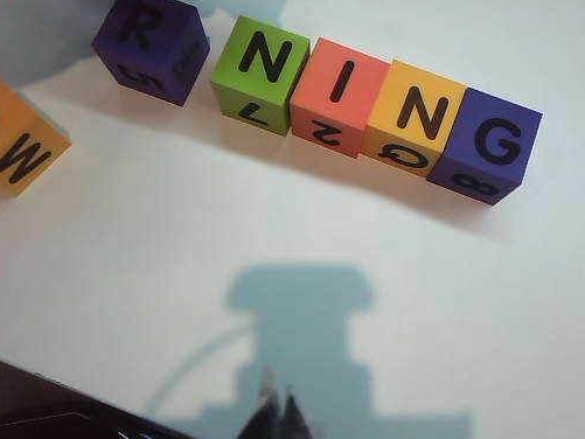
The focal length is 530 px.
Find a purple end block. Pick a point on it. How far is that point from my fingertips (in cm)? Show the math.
Where the fingertips would meet: pixel (280, 407), depth ~ 9.6 cm
Purple end block: pixel (151, 42), depth ~ 34.1 cm
Forward = object depth - fingertip depth = 34.1 - 9.6 = 24.5 cm
Right of the fingertips ~ -10.6 cm
Down from the fingertips ~ -13.9 cm
Distance = sqrt(forward**2 + right**2 + down**2) = sqrt(24.5**2 + (-10.6)**2 + (-13.9)**2) = 30.1 cm
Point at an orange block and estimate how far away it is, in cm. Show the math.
Pixel: (338, 89)
Opposite edges: (318, 143), (352, 50)
Size in the image = sqrt((352 - 318)**2 + (143 - 50)**2) = 99 px
Physical size ~ 6.7 cm
Distance = focal length * physical size / size in the image = 530 * 6.7 / 99 = 35.9 cm
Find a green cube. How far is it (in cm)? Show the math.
Pixel: (262, 60)
Opposite edges: (243, 120), (276, 27)
Size in the image = sqrt((276 - 243)**2 + (120 - 27)**2) = 99 px
Physical size ~ 6.8 cm
Distance = focal length * physical size / size in the image = 530 * 6.8 / 99 = 36.4 cm
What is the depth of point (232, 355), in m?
0.341
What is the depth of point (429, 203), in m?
0.375
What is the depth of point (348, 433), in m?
0.332
